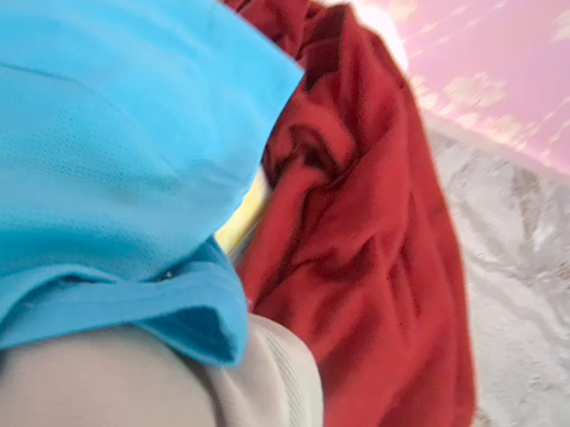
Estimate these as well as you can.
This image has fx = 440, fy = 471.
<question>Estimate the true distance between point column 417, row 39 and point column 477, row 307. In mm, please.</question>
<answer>They're about 219 millimetres apart.</answer>
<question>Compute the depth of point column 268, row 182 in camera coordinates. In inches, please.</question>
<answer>10.2 inches, roughly.</answer>
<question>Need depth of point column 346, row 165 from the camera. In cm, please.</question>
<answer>Looks like 27.2 centimetres.</answer>
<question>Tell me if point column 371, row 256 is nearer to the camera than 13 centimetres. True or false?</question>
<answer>False</answer>
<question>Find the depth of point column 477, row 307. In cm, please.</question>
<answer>Its depth is about 43.0 centimetres.</answer>
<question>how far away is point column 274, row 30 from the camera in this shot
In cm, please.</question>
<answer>The depth is 28.1 centimetres.</answer>
